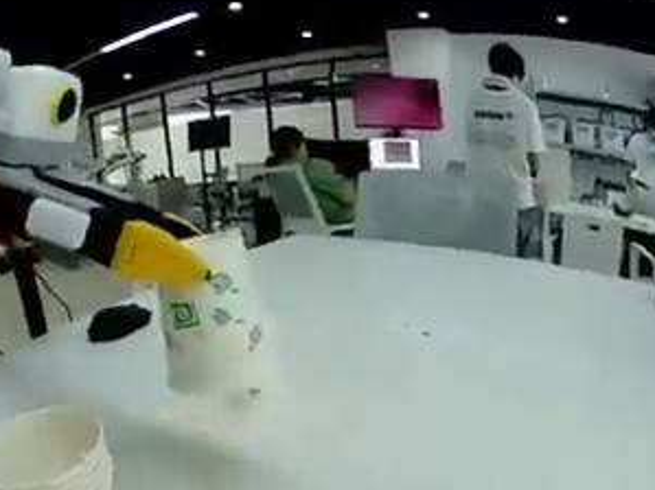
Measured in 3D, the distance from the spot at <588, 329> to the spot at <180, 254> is 25.4 inches.
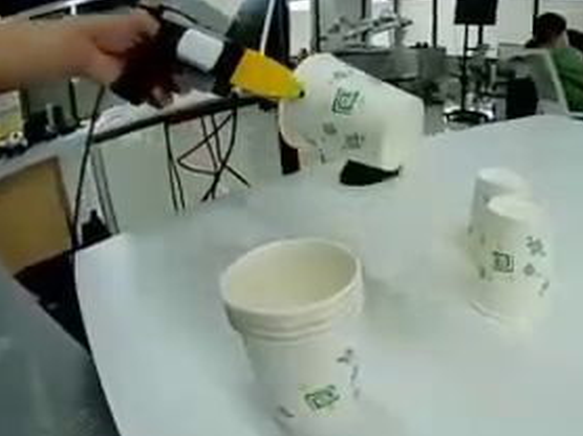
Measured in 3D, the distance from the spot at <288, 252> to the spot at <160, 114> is 16.0 inches.
